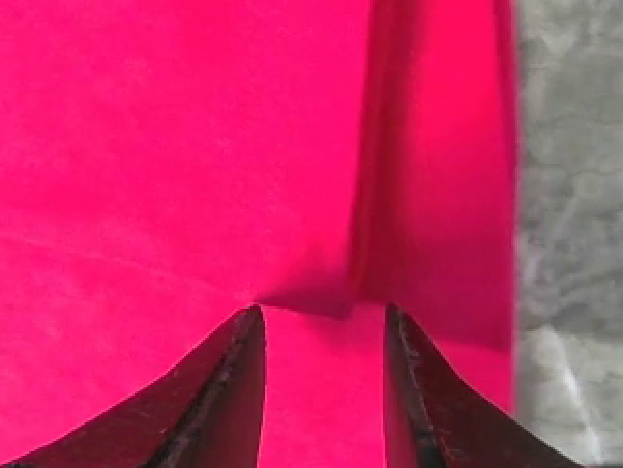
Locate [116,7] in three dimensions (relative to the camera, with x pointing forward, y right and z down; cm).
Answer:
(13.7, -3.2, -3.8)

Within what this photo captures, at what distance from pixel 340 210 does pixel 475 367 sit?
0.043 meters

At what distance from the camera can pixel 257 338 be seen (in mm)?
138

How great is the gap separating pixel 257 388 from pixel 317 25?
6.1 cm

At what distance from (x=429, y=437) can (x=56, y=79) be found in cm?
9.7

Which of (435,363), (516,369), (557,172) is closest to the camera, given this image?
(435,363)

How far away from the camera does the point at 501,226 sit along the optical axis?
14.0 centimetres

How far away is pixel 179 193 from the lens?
0.152 m

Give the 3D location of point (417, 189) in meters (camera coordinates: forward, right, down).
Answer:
(0.140, 0.018, -0.008)

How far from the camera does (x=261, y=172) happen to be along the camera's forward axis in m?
0.145

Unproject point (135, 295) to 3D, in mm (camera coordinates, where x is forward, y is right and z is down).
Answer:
(173, -37, 13)

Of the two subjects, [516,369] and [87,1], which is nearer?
[87,1]

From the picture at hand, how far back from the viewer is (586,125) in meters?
0.129

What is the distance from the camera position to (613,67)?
123 millimetres

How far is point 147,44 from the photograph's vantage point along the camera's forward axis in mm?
139

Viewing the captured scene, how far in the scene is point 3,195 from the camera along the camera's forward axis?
0.539ft

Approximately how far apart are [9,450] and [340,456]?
0.307 ft

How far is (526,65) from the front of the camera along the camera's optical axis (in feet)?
0.415

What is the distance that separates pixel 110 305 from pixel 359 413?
58 mm

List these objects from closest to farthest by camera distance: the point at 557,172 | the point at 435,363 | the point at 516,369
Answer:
the point at 435,363, the point at 557,172, the point at 516,369

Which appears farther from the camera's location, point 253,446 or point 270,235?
point 270,235

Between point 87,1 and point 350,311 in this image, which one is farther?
point 350,311
